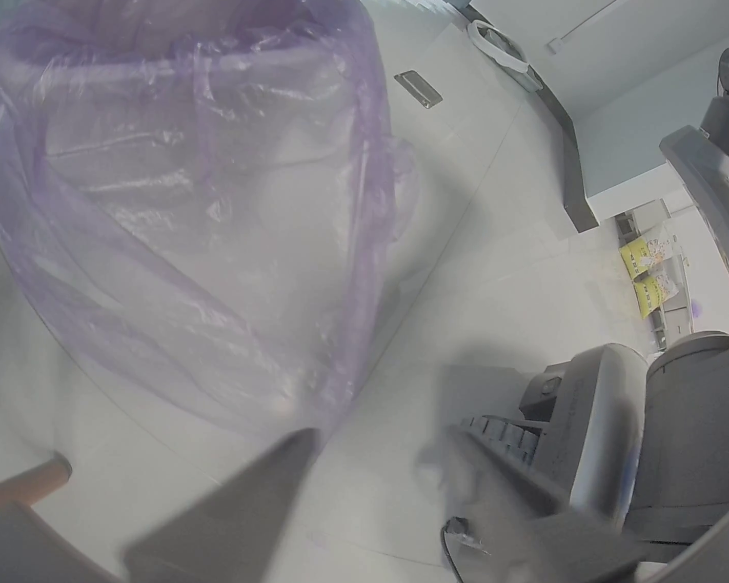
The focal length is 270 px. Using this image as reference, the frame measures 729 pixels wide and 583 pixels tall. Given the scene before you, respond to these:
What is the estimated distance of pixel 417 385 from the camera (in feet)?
1.092

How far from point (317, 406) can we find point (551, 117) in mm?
2028

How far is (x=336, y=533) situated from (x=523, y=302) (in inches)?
21.00

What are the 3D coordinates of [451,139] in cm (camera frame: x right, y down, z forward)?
(20.9, -36.9, 57.2)

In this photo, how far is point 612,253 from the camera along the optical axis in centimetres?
109.3

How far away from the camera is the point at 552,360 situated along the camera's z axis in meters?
0.519

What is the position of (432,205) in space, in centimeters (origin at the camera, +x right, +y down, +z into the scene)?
(12.5, -15.9, 46.5)

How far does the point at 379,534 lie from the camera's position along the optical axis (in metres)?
0.245

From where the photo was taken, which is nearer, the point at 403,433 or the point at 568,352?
the point at 403,433

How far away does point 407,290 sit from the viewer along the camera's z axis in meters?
0.375

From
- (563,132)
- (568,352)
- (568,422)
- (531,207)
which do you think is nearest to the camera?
(568,422)

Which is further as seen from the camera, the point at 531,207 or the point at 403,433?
the point at 531,207

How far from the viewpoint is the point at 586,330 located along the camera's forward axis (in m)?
0.671

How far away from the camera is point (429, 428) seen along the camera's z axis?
320 millimetres

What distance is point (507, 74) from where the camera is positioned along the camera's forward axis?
1070 mm

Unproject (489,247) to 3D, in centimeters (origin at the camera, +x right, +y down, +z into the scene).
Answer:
(25.7, -9.2, 51.2)

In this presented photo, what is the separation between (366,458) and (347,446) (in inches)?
1.14

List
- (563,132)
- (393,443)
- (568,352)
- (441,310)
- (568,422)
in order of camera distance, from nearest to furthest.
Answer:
(568,422) → (393,443) → (441,310) → (568,352) → (563,132)

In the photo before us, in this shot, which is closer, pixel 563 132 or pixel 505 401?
pixel 505 401

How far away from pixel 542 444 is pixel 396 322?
23.2cm

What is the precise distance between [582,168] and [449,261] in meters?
1.057

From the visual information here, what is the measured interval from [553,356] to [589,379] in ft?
1.168

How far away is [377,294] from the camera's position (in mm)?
342
